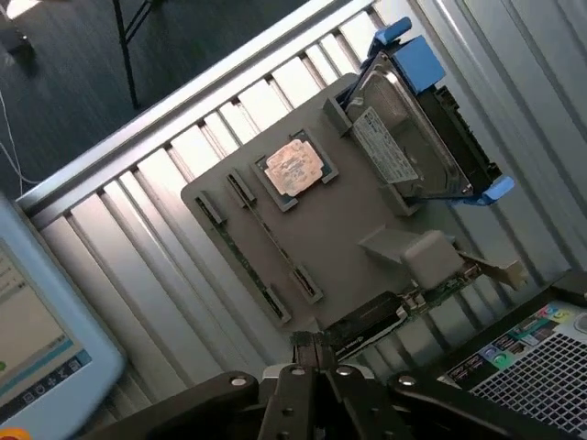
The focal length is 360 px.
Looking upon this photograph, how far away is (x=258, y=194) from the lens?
1.136 ft

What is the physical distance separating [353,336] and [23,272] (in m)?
0.296

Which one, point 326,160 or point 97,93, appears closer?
point 326,160

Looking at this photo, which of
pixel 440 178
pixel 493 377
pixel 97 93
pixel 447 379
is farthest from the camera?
pixel 97 93

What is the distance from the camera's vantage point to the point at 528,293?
369 millimetres

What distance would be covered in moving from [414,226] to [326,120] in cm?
13.5

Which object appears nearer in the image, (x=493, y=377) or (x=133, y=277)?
(x=493, y=377)

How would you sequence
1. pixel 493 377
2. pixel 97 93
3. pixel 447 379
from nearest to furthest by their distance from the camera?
pixel 493 377 < pixel 447 379 < pixel 97 93

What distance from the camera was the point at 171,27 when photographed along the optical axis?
3.797 feet

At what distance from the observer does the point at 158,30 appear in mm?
1158

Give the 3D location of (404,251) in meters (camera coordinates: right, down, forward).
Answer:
(0.069, 0.017, 0.224)

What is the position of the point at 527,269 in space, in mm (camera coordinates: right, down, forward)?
(243, 47, 369)

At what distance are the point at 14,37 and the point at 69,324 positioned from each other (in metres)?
1.275

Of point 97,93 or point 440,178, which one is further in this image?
point 97,93

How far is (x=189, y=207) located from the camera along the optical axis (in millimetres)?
349

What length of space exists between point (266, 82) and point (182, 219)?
156mm

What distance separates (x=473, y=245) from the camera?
1.200 ft

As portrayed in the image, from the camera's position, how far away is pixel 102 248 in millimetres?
353

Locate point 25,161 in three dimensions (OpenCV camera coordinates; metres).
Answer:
(-0.881, -0.207, 1.177)

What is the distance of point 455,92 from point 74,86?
4.048 ft

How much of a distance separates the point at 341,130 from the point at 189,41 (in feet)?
3.411

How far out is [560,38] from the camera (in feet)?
1.179

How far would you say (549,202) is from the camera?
367 millimetres
